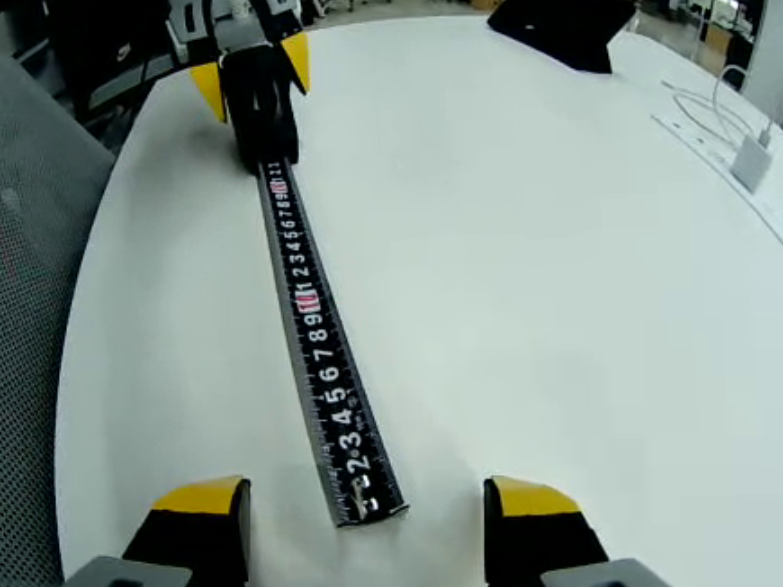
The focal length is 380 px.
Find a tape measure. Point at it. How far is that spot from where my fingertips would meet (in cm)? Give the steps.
Where the fingertips would meet: pixel (368, 478), depth ≈ 12.5 cm
Tape measure: pixel (359, 474), depth ≈ 12.7 cm
Forward = object depth − fingertip depth = 12.7 − 12.5 = 0.2 cm
Right of the fingertips ≈ -0.3 cm
Down from the fingertips ≈ -0.1 cm
Total distance = √(forward² + right² + down²) = √(0.2² + (-0.3)² + (-0.1)²) = 0.4 cm
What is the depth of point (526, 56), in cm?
39.9
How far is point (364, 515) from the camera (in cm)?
11.7
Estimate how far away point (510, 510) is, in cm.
8.5
